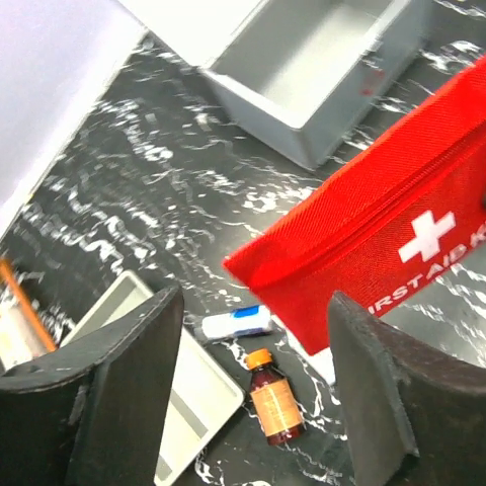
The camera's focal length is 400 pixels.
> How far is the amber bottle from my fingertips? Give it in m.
0.315 m
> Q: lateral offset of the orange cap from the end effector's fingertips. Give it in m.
0.005 m to the right
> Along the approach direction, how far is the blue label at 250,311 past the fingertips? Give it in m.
0.165 m
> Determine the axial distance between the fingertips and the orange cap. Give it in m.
0.113 m
